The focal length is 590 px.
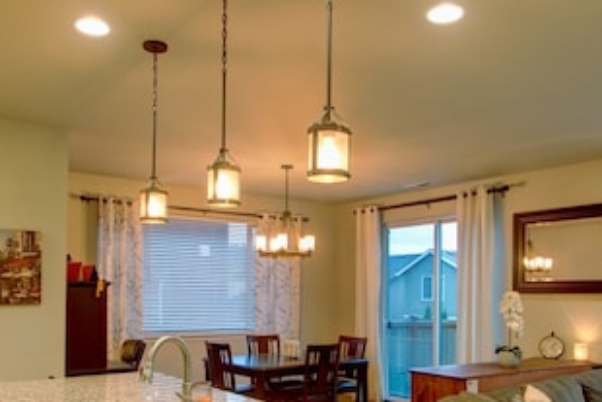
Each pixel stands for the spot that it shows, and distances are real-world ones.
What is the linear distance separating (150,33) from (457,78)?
1751mm

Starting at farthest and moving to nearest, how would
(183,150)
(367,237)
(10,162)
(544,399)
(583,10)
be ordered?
(367,237) → (183,150) → (10,162) → (544,399) → (583,10)

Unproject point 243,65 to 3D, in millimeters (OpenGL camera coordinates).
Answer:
(-318, 727, -3323)

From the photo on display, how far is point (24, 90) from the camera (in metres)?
3.72

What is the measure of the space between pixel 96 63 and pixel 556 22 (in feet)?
7.64

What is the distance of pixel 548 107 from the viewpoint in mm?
4115

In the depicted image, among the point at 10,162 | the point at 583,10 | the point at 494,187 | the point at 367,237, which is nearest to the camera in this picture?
the point at 583,10

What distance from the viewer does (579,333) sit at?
547 cm

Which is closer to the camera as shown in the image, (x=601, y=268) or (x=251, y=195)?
(x=601, y=268)

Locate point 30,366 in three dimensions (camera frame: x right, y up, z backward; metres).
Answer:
(-2.01, -1.23, -4.18)

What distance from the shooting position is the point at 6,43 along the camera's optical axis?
304 cm

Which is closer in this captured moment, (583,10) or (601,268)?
(583,10)

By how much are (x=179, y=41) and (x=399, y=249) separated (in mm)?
5097

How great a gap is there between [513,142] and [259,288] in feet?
11.6

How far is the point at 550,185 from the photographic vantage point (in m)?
5.92

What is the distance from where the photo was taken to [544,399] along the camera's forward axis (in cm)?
342

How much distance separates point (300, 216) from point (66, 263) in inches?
147

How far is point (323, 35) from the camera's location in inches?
117

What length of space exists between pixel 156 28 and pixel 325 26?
31.4 inches

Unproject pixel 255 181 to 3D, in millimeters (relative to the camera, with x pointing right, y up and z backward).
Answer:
(-515, 192, -6605)

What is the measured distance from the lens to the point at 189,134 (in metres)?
4.70

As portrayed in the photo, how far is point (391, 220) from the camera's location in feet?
24.9
